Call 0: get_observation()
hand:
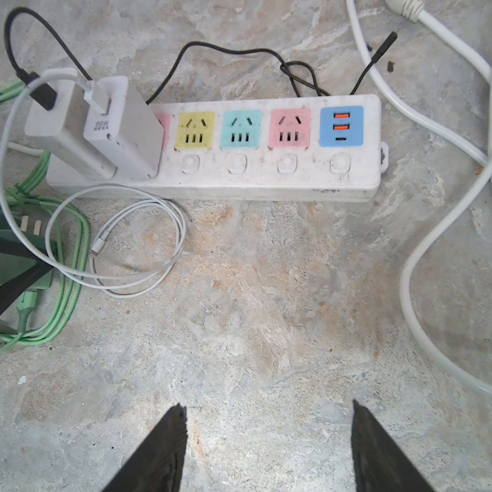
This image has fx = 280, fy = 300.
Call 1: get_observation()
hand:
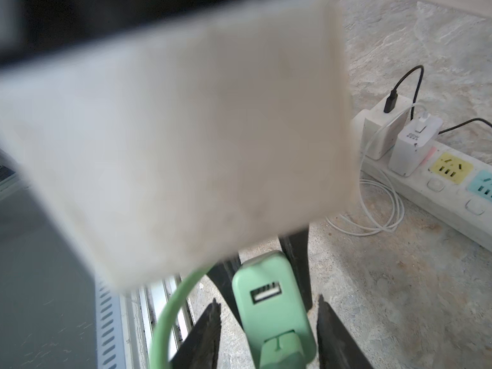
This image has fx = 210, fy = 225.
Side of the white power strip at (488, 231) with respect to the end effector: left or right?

Right

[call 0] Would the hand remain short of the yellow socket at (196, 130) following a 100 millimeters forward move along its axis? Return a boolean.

True

